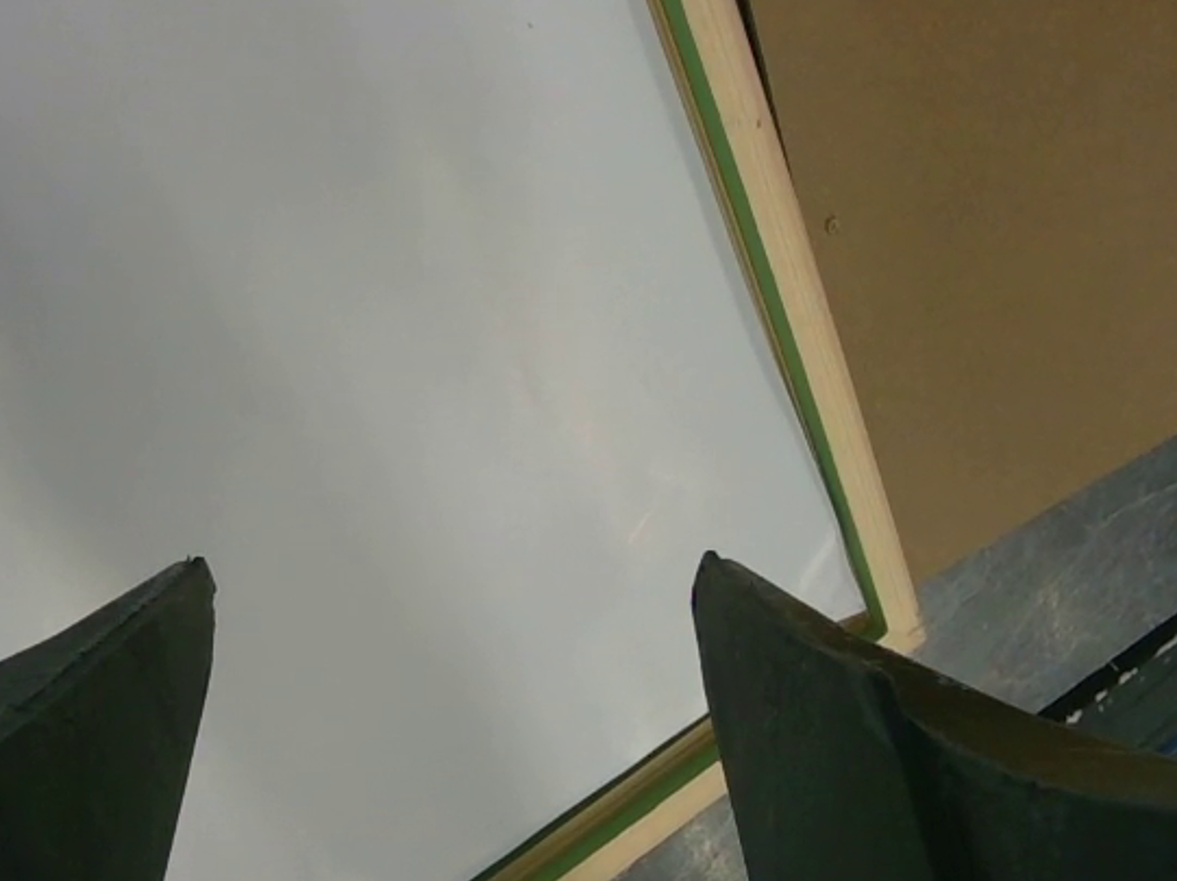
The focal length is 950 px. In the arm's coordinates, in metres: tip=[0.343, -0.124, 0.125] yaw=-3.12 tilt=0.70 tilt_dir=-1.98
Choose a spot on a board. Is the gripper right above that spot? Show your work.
Board: pixel (96, 257)
Where the gripper would land: (317, 429)
Error right in the picture ≈ -0.051 m
Error up in the picture ≈ 0.045 m
Picture right, in the arm's axes = (cos(yaw), sin(yaw)) = (cos(-3.12), sin(-3.12)) = (-1.000, -0.022)
Picture up, in the arm's axes = (-sin(yaw), cos(yaw)) = (0.022, -1.000)
Move = error right × picture right + error up × picture up = -0.051 × (-1.000, -0.022) + 0.045 × (0.022, -1.000) = (0.052, -0.044) m
Goal = tip + move = (0.343, -0.124) + (0.052, -0.044) = (0.395, -0.168) m
Length of the move = √(0.052² + (-0.044)²) = 0.068 m
Lined up (within 0.02 m)? 0.068 ≥ 0.02, so no
